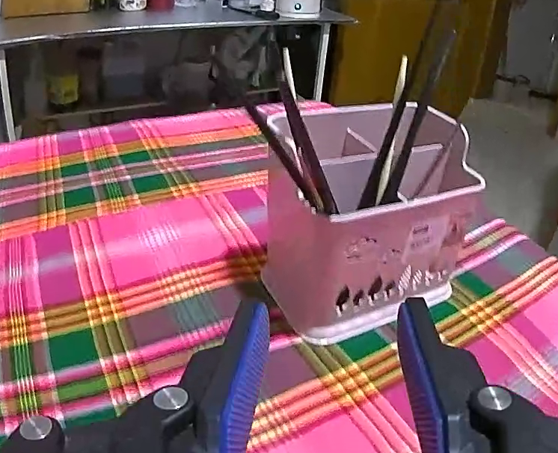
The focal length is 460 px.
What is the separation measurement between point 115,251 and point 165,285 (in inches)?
2.57

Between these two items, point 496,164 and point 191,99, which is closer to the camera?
point 191,99

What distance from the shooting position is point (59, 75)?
1.37 m

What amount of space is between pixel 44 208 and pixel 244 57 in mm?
1311

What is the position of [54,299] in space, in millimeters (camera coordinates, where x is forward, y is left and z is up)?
(342, 185, -61)

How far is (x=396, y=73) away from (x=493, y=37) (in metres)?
1.80

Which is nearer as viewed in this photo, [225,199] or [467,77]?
[225,199]

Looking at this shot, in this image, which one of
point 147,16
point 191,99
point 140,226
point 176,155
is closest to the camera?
point 140,226

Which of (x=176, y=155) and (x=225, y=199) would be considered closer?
(x=225, y=199)

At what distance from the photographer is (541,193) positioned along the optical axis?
2014mm

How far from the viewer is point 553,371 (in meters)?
0.31

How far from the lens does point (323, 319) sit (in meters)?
0.33

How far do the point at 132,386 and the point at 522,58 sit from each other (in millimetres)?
3956

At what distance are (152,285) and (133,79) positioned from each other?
1.34m

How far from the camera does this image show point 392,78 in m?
1.75

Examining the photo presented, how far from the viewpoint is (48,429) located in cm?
7.2

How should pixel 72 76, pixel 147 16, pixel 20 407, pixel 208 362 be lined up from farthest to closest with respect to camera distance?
pixel 72 76, pixel 147 16, pixel 20 407, pixel 208 362

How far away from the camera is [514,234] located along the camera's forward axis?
0.45 metres

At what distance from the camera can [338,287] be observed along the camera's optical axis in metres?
0.31

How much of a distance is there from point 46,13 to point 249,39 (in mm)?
740

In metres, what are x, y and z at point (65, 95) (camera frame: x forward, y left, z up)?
(1.408, 0.742, 0.429)

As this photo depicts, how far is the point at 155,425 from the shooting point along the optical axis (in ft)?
0.25

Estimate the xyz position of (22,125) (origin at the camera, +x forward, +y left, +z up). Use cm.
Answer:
(135.9, 87.8, 31.7)
